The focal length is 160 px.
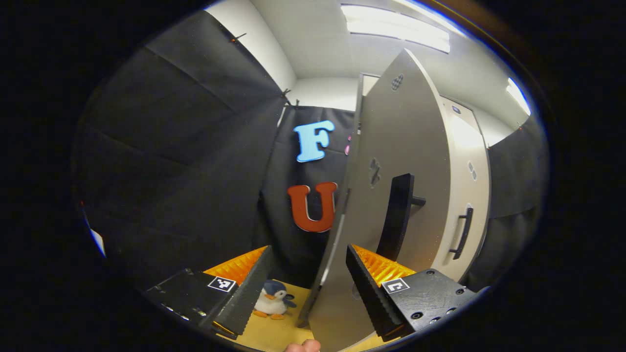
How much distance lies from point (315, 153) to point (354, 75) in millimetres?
1713

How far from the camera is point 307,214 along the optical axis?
830 mm

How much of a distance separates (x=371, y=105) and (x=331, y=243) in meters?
0.362

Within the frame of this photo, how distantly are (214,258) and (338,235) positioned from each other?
0.619 m

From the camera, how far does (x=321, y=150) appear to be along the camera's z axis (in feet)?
3.030

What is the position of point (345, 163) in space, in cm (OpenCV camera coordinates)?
(18.8, -10.0, 88.8)

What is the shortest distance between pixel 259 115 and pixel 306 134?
1.087 ft

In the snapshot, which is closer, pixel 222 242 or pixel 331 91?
pixel 222 242

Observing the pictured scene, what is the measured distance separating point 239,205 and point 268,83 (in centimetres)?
85.3

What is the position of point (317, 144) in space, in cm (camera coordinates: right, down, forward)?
(3.1, -23.2, 94.0)

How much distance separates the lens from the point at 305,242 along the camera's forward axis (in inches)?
31.44

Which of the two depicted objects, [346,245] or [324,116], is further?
[324,116]

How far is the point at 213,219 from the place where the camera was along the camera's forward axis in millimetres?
550

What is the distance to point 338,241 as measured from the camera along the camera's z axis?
292mm

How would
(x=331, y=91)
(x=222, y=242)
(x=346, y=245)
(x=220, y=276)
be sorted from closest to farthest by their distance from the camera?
(x=220, y=276)
(x=346, y=245)
(x=222, y=242)
(x=331, y=91)

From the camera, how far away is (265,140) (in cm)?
88.5

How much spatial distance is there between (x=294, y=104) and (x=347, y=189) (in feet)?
3.712

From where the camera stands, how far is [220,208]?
59.1cm

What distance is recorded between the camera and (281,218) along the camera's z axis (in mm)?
841

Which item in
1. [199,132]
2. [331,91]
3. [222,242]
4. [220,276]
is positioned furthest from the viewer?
[331,91]

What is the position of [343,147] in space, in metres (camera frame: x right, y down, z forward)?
(0.187, -0.214, 0.927)

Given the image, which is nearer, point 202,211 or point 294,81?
point 202,211

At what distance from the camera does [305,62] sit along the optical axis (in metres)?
1.532
